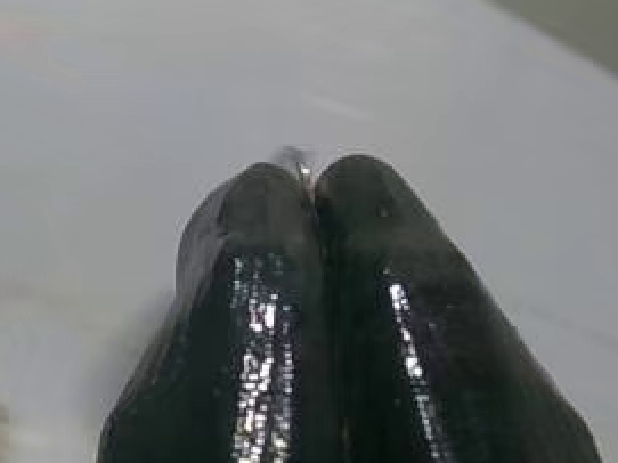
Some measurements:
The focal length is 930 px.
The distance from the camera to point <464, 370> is 67 millimeters.
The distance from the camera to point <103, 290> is 284 millimeters.
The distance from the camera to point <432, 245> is 78 millimeters.
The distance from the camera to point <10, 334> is 258 millimeters.
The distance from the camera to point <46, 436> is 228 millimeters.
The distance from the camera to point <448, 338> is 69 millimeters.
